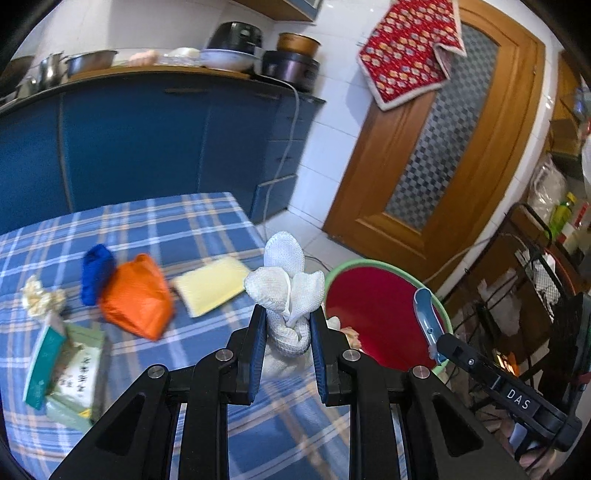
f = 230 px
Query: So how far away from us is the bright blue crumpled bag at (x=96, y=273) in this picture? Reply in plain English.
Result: Depth: 15.2 cm.
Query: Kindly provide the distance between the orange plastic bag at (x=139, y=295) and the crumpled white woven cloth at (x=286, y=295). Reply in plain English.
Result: They're about 17.0 cm apart.
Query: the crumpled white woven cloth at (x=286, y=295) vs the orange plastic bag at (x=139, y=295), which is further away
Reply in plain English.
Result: The orange plastic bag is the farther one.
